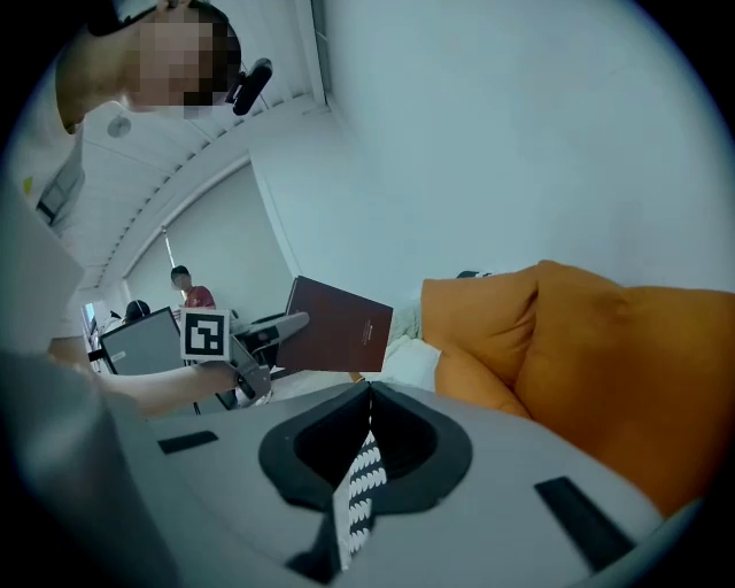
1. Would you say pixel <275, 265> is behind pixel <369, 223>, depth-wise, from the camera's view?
yes
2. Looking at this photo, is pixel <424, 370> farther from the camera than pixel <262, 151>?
no
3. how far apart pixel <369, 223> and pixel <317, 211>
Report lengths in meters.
0.48 m
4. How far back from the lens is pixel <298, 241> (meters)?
1.50 m
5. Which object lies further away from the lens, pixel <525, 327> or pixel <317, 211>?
pixel <317, 211>
